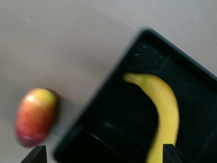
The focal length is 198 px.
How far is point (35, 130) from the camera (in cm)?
34.9
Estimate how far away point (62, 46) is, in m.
0.364
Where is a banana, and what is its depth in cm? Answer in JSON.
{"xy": [164, 113], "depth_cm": 32.7}
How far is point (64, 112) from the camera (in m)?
0.393
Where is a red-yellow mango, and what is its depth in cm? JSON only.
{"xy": [34, 116], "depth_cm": 34.7}
